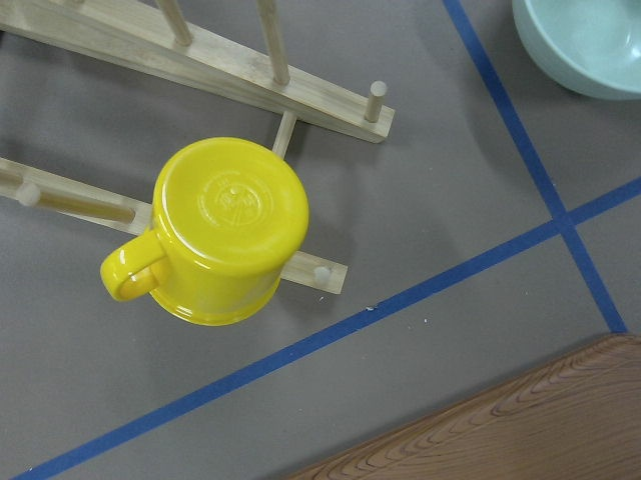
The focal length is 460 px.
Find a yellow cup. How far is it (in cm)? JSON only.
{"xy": [230, 219], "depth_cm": 19.3}
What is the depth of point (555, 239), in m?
0.30
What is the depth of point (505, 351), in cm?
29.5
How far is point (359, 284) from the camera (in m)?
0.30
